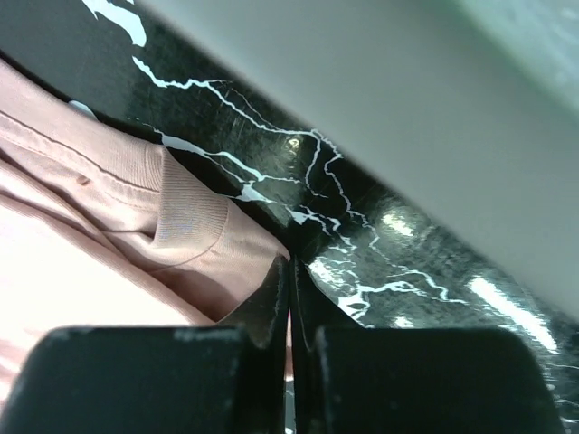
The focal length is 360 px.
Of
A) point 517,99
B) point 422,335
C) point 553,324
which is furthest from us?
point 553,324

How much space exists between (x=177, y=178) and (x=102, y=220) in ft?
0.157

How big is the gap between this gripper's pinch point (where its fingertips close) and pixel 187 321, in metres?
0.052

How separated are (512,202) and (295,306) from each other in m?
0.080

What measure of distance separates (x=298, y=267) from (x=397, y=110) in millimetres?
66

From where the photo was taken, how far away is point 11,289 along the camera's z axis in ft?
0.603

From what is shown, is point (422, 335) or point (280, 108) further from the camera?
point (280, 108)

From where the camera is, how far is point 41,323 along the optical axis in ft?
0.654

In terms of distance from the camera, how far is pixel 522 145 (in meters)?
0.104

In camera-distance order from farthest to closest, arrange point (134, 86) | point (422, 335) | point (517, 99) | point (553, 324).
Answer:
1. point (553, 324)
2. point (134, 86)
3. point (517, 99)
4. point (422, 335)

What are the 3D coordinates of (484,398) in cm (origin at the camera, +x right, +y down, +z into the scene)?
(1.7, 1.5, 3.0)

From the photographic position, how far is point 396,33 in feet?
0.310

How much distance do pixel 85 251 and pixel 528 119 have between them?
16.8 cm

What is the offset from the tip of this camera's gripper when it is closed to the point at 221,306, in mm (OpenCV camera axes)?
(-32, 20, 15)

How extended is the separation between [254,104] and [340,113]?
28 mm

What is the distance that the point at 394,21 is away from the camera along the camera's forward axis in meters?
0.093

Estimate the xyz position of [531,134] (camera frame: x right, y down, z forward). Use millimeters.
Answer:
(70, -25, 102)

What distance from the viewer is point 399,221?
5.06 inches

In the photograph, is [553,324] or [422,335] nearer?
[422,335]

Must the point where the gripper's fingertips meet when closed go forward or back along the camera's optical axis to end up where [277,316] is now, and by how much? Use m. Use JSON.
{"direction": "back", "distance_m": 0.060}

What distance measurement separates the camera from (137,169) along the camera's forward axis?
0.422 ft

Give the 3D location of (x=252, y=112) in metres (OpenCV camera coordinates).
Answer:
(-0.013, -0.036, 0.116)

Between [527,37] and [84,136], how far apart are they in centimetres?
14.2

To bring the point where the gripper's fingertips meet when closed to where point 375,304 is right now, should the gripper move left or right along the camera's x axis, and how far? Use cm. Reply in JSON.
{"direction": "right", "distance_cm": 3.8}

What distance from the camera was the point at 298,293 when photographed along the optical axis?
0.105 meters

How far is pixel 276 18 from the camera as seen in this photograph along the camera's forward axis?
9.8cm

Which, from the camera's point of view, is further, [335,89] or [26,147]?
[26,147]
